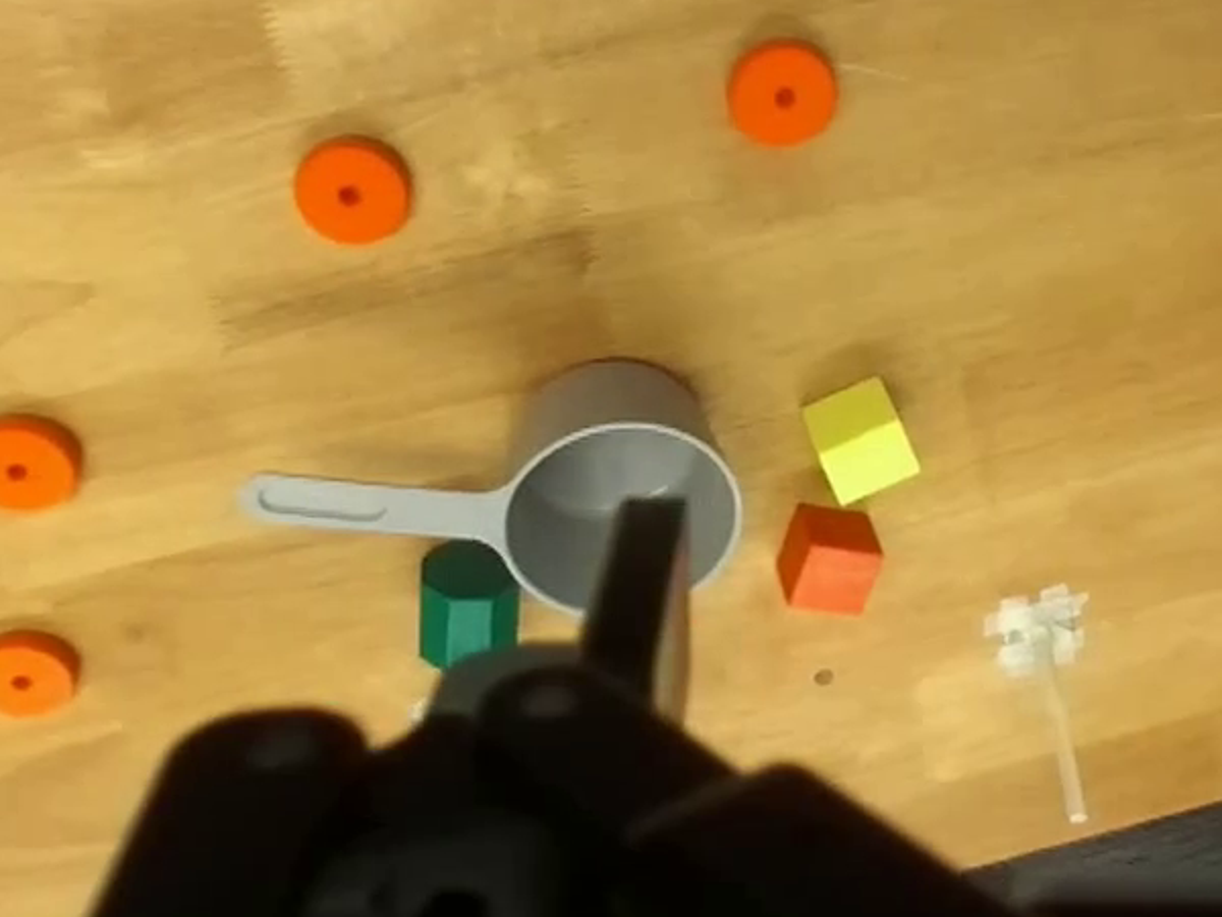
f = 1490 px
(1) Viewed from the camera, which direction does the green block near (467, 591) move if it trades places with the red block near (829, 551): left or right?
Solution: Right.
(2) Between the claim that the green block near (467, 591) is further left than the red block near (829, 551) and the claim that the red block near (829, 551) is further left than the green block near (467, 591), which is correct, the second claim or the first claim?
Solution: The first claim.
(3) If the robot must leave behind whichever item appears nearer the top of the photo, which of the green block near (467, 591) or the yellow cube near (856, 433) does it take?
Solution: The green block.
(4) If the image were flipped top to bottom before planning, on which side, left or right, would the yellow cube near (856, 433) appear?
Solution: Right.
